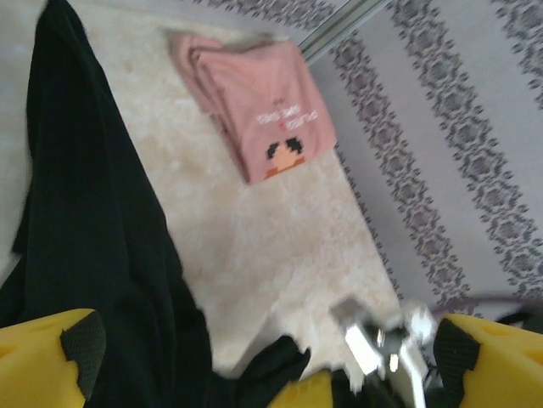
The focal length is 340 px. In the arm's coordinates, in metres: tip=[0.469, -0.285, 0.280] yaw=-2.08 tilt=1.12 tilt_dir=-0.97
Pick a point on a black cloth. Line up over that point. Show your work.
Black cloth: pixel (95, 246)
Where the gripper would land: (49, 360)
Error right in the image ≈ 0.006 m
Error up in the image ≈ 0.090 m
Image right, in the arm's axes = (cos(yaw), sin(yaw)) = (cos(-2.08), sin(-2.08)) = (-0.487, -0.873)
Image up, in the arm's axes = (-sin(yaw), cos(yaw)) = (0.873, -0.487)
Move = error right × image right + error up × image up = 0.006 × (-0.487, -0.873) + 0.090 × (0.873, -0.487) = (0.076, -0.049) m
Goal = tip + move = (0.469, -0.285) + (0.076, -0.049) = (0.545, -0.334) m
Length of the move = √(0.076² + (-0.049)²) = 0.090 m
Lined up already (within 0.02 m)? 0.090 ≥ 0.02, so no
